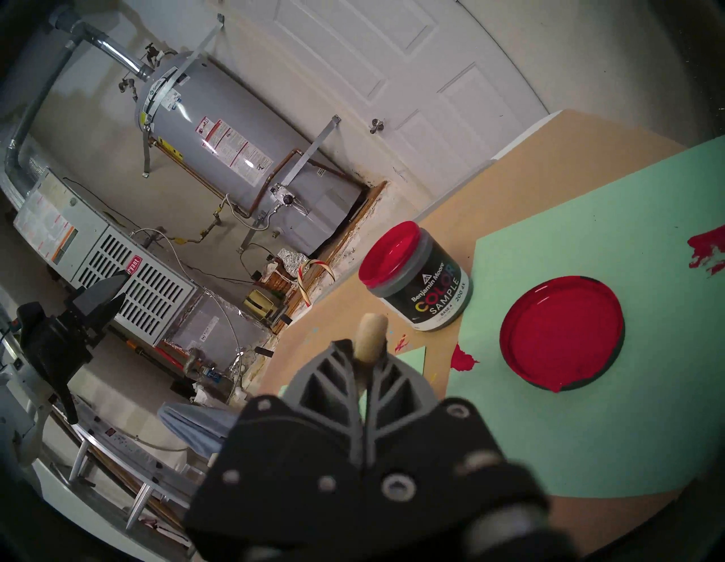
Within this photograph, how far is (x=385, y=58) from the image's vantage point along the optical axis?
104.9 centimetres

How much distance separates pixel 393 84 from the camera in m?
1.146

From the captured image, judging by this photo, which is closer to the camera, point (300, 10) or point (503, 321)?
point (503, 321)

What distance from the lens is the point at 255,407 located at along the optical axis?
0.075m

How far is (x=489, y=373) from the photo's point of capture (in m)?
0.175

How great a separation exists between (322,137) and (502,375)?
1633mm

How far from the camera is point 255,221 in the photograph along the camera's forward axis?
5.672 ft

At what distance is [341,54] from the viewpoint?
1.141 meters

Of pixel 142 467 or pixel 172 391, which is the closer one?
pixel 142 467

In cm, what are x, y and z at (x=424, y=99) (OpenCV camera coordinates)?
(28.2, -75.8, 112.5)

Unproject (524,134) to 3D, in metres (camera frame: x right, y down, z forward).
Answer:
(0.226, -0.191, 0.343)

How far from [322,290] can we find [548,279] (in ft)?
4.572

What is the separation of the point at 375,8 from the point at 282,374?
4.068 feet

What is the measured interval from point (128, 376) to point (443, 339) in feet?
5.751

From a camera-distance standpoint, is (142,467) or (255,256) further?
(255,256)

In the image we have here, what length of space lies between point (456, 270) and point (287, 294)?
1.547m

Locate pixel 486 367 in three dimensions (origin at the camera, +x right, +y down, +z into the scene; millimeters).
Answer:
(87, 63, 180)

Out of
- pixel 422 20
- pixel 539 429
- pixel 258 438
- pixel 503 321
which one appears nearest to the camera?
pixel 258 438

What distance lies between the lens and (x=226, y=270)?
1.988 meters

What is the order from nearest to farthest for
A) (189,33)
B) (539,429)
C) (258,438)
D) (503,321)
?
(258,438) → (539,429) → (503,321) → (189,33)

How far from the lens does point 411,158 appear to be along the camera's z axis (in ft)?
4.895

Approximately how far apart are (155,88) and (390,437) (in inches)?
79.38

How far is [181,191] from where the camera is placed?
1.861 m
